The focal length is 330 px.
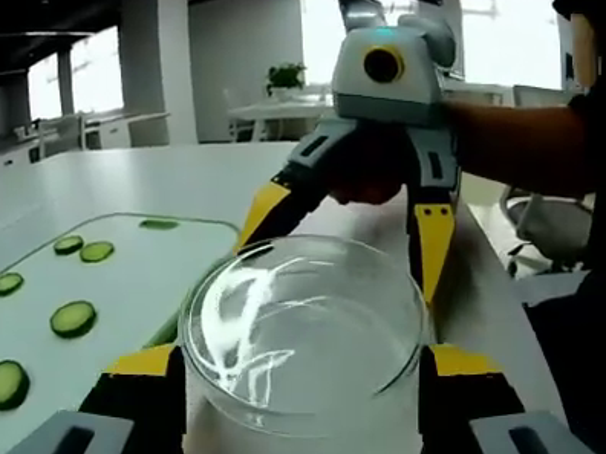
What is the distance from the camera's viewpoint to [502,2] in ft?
10.318

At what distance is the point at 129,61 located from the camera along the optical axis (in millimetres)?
3591

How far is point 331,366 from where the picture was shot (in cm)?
12.3

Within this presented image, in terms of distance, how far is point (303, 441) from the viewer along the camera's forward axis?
0.105 m

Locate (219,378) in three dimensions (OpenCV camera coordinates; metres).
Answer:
(-0.031, 0.058, 0.112)

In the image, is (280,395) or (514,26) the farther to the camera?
(514,26)

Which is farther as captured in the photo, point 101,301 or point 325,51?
point 325,51

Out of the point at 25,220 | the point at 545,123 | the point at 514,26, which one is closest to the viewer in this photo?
the point at 545,123

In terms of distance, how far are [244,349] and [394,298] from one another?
0.226 ft

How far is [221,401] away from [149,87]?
452.7 centimetres

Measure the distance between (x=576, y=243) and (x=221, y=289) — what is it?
47.72 inches

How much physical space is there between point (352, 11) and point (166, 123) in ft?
12.202

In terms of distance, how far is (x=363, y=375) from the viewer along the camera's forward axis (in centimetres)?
11.7

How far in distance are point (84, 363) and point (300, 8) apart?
4967 millimetres

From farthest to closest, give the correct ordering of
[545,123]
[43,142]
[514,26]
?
[514,26] > [43,142] > [545,123]

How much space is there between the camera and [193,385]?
130 millimetres

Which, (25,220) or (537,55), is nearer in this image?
(25,220)

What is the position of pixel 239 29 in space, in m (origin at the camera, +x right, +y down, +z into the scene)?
(-0.980, -2.981, 4.219)

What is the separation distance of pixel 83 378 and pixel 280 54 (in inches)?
192.53

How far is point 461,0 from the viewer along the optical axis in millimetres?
3364

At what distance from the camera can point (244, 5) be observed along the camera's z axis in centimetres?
404.8

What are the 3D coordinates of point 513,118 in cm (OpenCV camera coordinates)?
(19.8, -9.6, 24.4)

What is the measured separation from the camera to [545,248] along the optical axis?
920 millimetres
